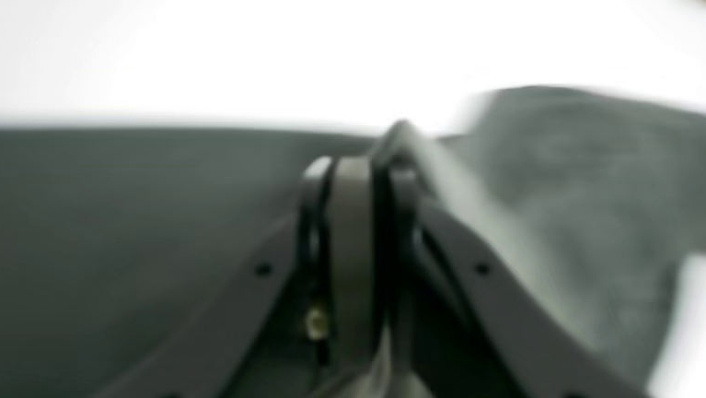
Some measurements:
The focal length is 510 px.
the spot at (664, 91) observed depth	38.9cm
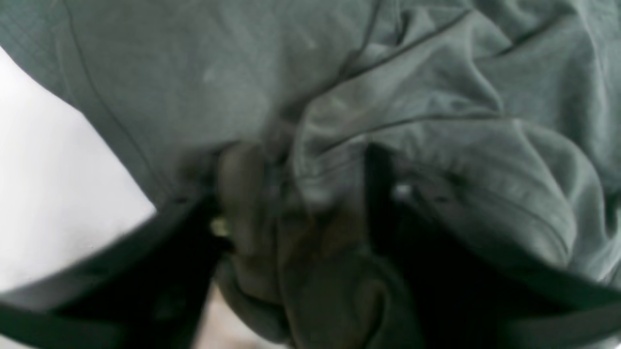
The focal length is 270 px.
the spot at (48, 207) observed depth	13.7cm
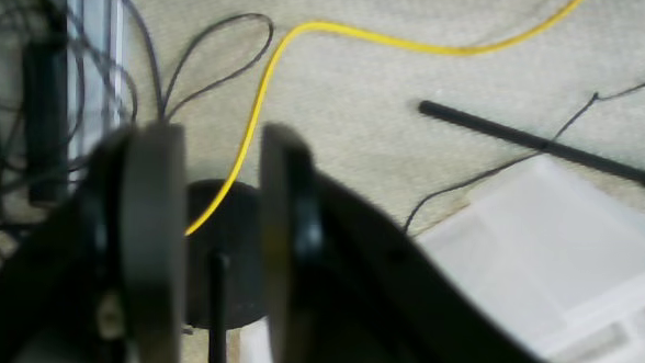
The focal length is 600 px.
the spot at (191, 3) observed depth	70.3cm
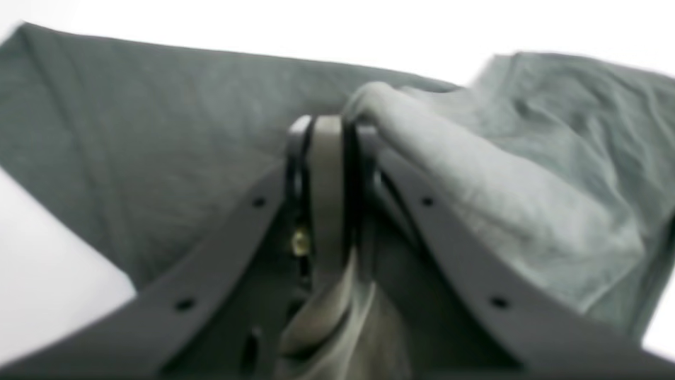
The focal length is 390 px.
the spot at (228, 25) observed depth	30.3cm
